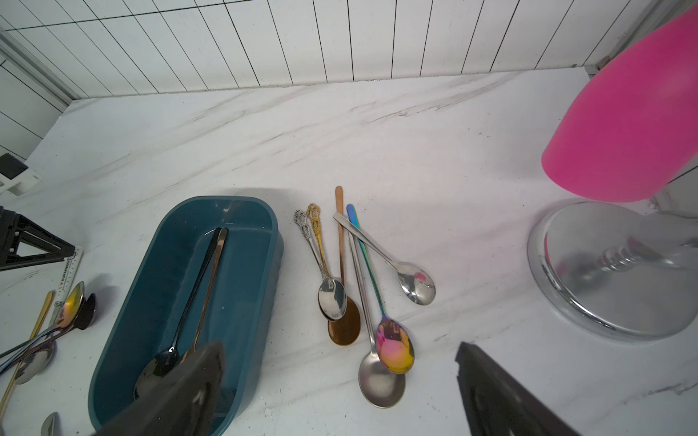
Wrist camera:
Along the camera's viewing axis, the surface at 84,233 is 416 mm out.
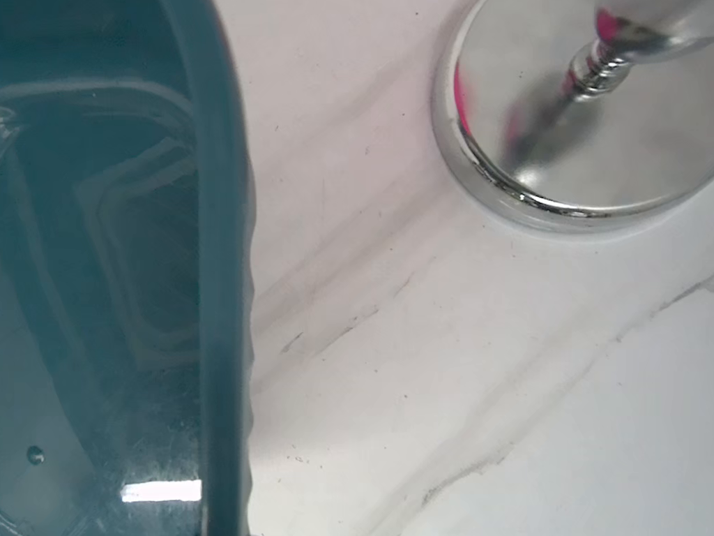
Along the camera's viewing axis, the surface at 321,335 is 286 mm out.
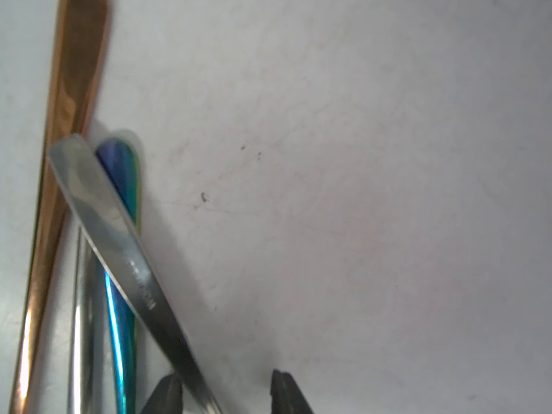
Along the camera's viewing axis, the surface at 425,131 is 97 mm out.
